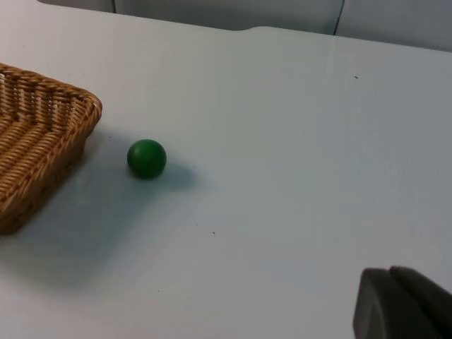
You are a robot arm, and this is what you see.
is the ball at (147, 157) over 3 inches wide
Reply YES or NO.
NO
